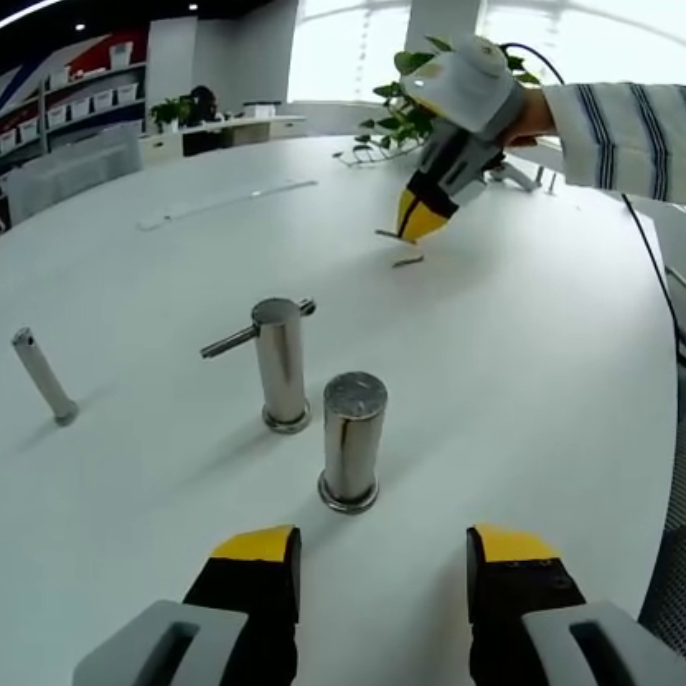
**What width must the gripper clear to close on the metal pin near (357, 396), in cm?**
Approximately 2cm

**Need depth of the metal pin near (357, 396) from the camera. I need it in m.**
Approximately 0.11m

